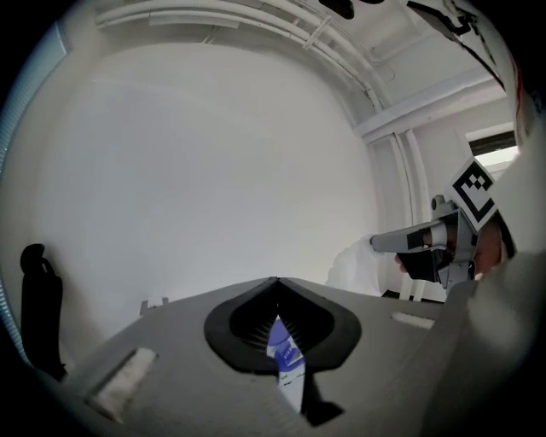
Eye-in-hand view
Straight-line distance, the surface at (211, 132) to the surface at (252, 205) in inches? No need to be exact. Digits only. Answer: 16
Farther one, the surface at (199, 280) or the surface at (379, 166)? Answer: surface at (379, 166)
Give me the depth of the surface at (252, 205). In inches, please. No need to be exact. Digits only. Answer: 23
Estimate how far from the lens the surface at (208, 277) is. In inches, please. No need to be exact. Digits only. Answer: 18
